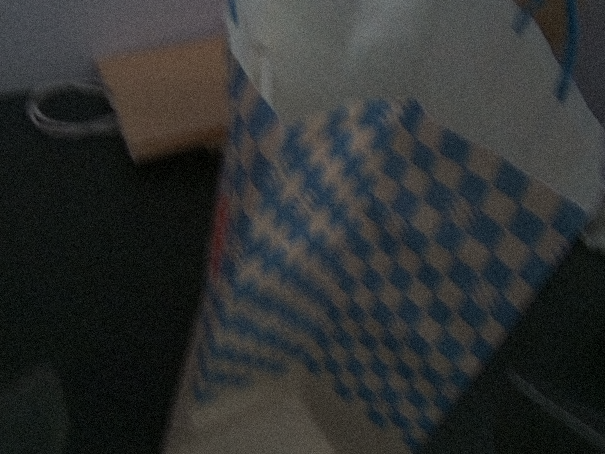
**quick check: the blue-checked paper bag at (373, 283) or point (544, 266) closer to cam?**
Point (544, 266)

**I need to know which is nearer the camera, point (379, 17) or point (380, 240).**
Point (380, 240)

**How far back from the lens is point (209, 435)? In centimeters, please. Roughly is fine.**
30 cm

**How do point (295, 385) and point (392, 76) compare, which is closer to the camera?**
Point (295, 385)

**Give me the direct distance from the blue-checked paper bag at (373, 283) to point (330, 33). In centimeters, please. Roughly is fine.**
21 cm

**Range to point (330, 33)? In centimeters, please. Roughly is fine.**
35 cm

